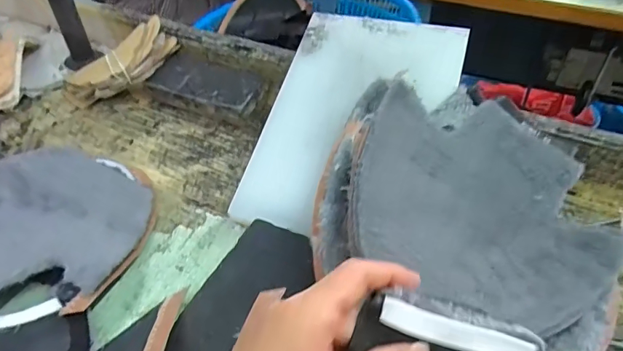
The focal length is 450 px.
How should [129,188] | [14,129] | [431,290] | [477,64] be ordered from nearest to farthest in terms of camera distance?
[431,290] → [129,188] → [14,129] → [477,64]

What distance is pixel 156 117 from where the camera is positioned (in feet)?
2.01

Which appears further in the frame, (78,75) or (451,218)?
(78,75)

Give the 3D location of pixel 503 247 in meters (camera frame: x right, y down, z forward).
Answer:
(0.142, 0.054, 0.331)

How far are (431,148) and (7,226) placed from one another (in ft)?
1.32

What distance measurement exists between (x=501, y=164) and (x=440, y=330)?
7.49 inches

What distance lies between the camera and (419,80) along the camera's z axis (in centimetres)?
50.6

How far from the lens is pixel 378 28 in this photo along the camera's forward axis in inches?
21.76

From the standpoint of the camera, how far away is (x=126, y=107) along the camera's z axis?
2.056ft

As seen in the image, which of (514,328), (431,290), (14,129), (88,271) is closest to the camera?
(514,328)

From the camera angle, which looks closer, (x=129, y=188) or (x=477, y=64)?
(x=129, y=188)

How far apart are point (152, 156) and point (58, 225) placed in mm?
142

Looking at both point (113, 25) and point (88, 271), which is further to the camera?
point (113, 25)

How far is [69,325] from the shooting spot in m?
0.37

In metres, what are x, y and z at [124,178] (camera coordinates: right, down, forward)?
(-0.210, 0.004, 0.503)

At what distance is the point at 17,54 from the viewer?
596 mm

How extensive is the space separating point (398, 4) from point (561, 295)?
84.6cm

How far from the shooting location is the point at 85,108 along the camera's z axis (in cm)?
62.6

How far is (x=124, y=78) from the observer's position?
60.8 cm

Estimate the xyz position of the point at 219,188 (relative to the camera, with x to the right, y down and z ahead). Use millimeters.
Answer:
(-105, 15, 512)

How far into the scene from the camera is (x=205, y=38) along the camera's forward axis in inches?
24.68

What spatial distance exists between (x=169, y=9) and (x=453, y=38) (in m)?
0.93

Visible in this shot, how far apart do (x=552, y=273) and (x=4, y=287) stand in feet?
1.42
